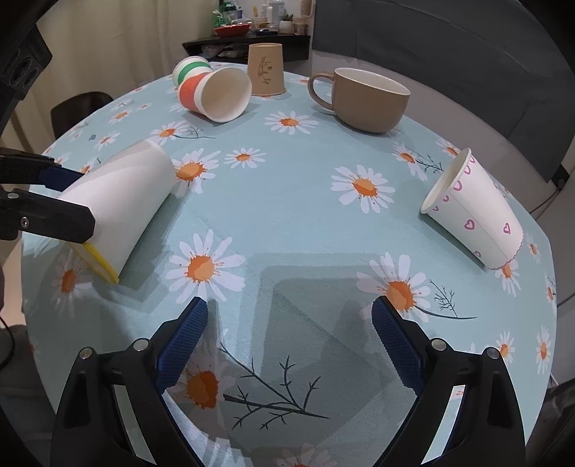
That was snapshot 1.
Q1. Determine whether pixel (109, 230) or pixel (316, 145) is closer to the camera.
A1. pixel (109, 230)

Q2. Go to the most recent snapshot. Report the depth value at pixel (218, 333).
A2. 4.4 inches

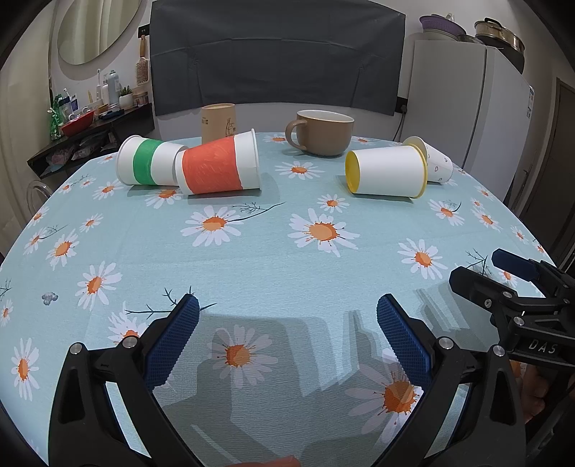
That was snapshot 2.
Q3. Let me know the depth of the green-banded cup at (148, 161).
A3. 8.7 inches

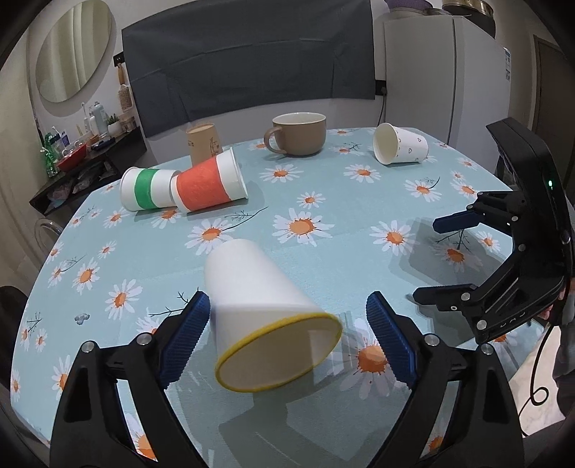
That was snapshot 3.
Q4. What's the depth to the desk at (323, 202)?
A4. 10.8 inches

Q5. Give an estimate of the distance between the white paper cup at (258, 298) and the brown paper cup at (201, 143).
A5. 12.1 inches

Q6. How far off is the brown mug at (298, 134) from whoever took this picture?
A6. 13.5 inches

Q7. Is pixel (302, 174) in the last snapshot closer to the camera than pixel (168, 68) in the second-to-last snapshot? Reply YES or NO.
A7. YES

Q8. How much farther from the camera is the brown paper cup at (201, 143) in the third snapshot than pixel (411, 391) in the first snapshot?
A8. 8.8 inches

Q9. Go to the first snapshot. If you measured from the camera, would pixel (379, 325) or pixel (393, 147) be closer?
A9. pixel (379, 325)

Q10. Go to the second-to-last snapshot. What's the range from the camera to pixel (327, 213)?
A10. 9.0 inches

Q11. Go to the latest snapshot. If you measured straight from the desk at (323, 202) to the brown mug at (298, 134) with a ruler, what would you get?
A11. 5.8 inches

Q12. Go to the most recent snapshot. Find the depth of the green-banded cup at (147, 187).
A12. 10.3 inches

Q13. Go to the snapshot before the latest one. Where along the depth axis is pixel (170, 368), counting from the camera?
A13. 2.8 inches

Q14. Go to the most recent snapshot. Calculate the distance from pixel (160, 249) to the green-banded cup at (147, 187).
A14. 3.9 inches

